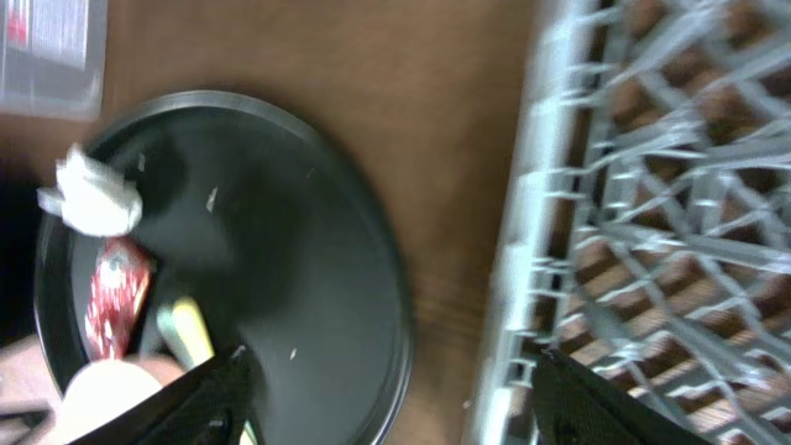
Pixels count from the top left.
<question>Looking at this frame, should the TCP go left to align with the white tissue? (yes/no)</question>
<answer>yes</answer>
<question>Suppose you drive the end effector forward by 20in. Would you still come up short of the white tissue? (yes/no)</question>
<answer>no</answer>
